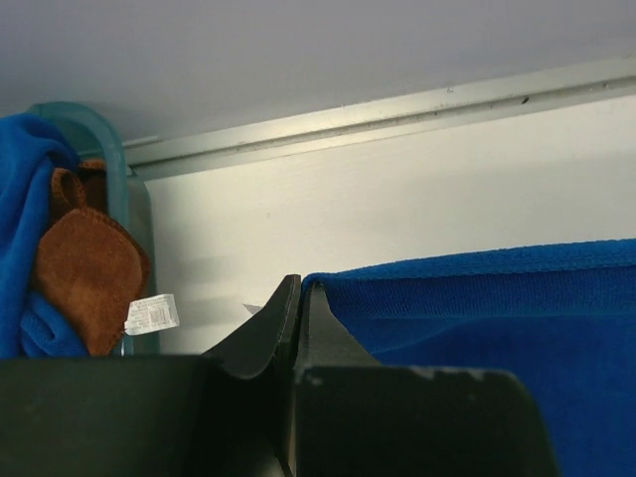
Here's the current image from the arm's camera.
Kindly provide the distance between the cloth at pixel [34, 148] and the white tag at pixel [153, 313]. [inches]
around 6.1 in
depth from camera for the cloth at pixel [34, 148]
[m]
around 0.288 m
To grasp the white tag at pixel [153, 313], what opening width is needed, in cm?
around 3.2 cm
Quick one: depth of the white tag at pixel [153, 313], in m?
around 0.273 m
